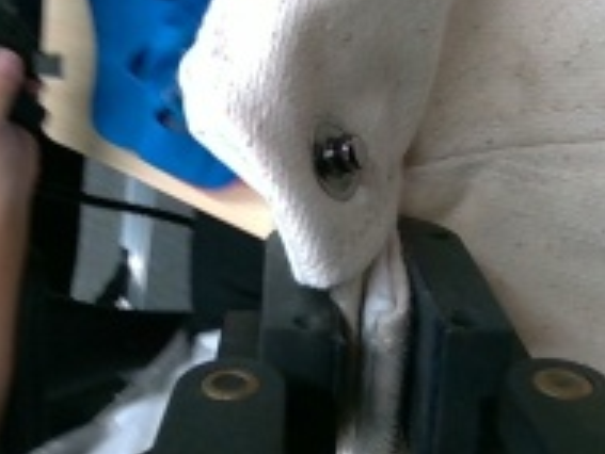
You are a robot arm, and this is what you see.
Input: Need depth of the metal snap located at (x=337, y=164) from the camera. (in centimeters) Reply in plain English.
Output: The distance from the camera to the metal snap located at (x=337, y=164) is 8.8 centimeters.
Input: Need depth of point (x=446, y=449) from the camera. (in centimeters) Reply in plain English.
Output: The distance from the camera to point (x=446, y=449) is 7.9 centimeters.
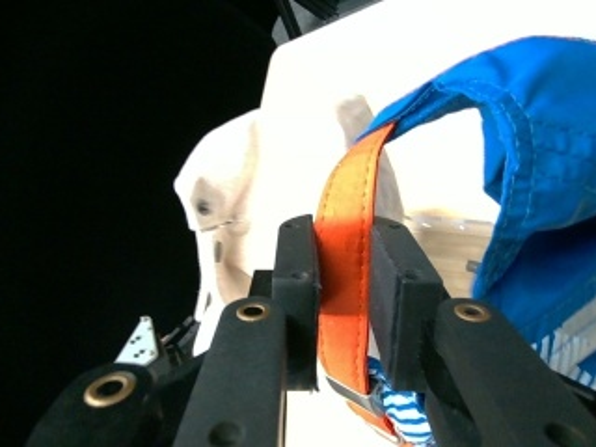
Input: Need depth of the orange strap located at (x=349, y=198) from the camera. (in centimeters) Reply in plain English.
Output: The distance from the camera to the orange strap located at (x=349, y=198) is 11.3 centimeters.
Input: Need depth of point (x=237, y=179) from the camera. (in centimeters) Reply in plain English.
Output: The distance from the camera to point (x=237, y=179) is 24.9 centimeters.
